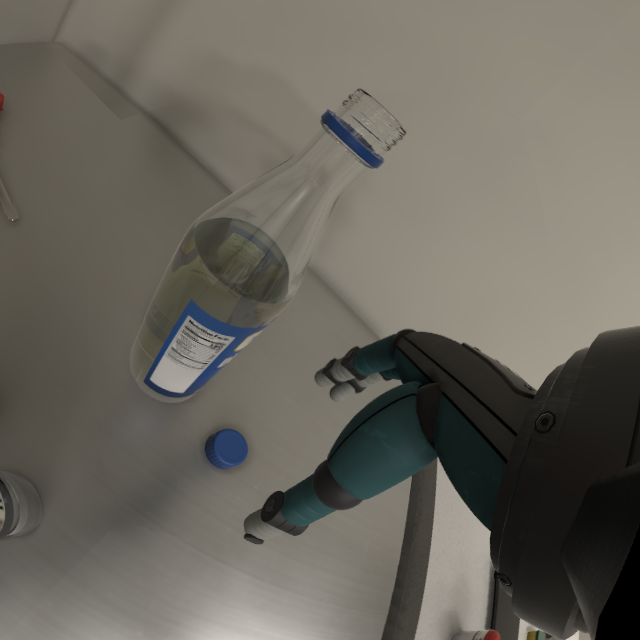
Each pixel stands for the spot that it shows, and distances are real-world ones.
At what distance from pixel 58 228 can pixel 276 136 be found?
1.017ft

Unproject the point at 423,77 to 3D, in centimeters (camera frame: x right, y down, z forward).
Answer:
(13.2, -30.9, 27.1)

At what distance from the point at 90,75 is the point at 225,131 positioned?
382 mm

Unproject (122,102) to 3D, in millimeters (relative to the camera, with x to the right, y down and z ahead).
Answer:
(-360, -396, 349)

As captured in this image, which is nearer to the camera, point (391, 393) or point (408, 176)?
point (391, 393)

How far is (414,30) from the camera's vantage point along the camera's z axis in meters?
0.235

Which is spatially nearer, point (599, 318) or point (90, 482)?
point (90, 482)

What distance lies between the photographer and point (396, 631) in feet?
0.667

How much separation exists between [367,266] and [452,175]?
18.5 cm

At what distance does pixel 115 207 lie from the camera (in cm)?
25.6

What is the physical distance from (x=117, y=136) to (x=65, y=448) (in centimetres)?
41.8

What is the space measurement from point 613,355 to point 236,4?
56.0 cm

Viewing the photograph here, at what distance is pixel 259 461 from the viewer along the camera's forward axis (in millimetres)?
233

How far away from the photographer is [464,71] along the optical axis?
0.818 ft

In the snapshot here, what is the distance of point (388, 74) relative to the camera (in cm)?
28.2

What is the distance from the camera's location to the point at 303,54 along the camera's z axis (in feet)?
0.949

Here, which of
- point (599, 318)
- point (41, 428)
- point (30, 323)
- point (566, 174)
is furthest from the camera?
point (599, 318)

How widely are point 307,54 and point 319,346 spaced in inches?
15.95

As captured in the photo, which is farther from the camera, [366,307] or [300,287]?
[366,307]

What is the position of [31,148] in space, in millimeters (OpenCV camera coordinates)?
(-348, -207, 189)

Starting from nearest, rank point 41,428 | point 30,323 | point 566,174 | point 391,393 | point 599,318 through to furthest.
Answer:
point 391,393
point 41,428
point 30,323
point 566,174
point 599,318

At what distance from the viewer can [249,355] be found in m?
0.291

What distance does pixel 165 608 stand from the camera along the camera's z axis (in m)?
0.109
